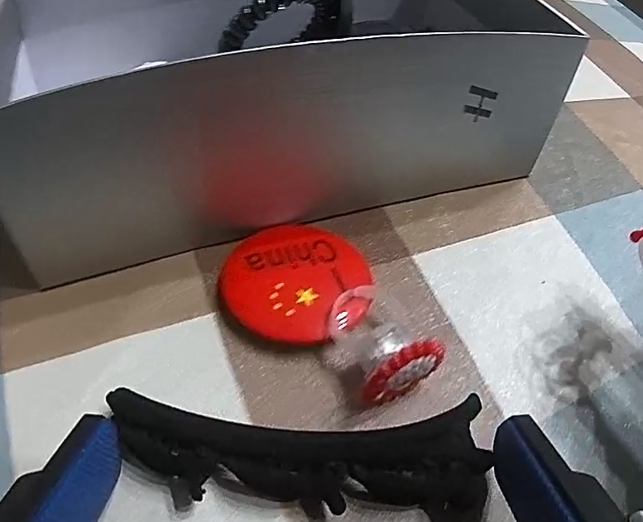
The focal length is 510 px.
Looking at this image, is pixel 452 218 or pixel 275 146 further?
pixel 452 218

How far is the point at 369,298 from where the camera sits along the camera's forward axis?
5.47 inches

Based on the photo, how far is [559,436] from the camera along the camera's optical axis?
12.4 centimetres

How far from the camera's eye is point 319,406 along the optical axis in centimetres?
12.5

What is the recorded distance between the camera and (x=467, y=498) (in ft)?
0.357

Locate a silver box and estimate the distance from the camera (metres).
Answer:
[272,152], 0.133 metres

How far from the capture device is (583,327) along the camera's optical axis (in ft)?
0.483

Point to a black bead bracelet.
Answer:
(276, 7)

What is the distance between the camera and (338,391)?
128 millimetres

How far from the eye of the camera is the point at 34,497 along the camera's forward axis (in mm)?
74

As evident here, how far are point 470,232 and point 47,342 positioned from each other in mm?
137

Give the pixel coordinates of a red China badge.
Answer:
[285,284]

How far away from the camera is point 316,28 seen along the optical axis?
7.24 inches

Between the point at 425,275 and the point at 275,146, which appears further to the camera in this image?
the point at 425,275

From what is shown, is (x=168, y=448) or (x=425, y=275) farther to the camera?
(x=425, y=275)

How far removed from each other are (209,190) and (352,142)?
4.2 centimetres

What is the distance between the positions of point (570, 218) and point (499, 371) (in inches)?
3.01

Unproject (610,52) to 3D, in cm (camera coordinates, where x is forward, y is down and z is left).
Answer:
(28.4, -14.3, -19.5)

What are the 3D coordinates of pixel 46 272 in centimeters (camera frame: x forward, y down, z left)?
(13.1, 0.3, 7.9)

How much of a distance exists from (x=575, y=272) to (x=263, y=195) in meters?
0.108
